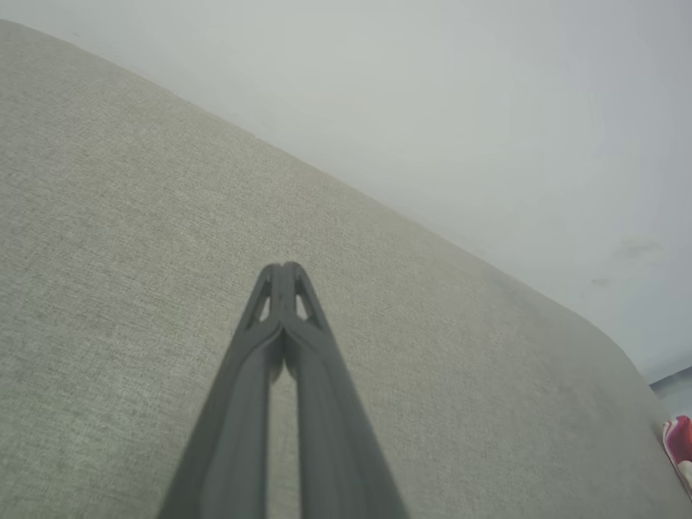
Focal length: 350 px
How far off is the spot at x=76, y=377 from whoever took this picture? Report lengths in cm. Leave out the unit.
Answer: 15.3
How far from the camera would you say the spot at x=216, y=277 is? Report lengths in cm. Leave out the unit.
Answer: 23.4
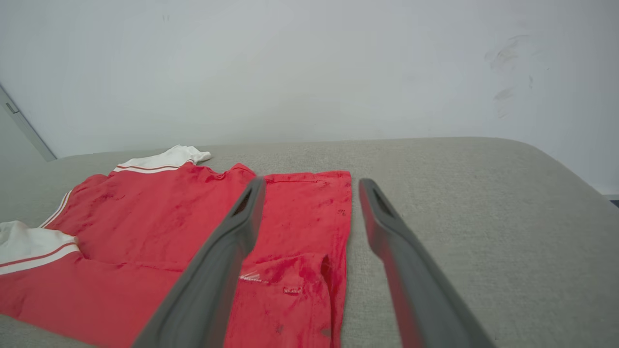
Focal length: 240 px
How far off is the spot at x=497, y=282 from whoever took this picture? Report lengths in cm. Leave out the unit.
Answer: 19.9
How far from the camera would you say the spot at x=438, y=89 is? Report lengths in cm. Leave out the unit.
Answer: 53.6
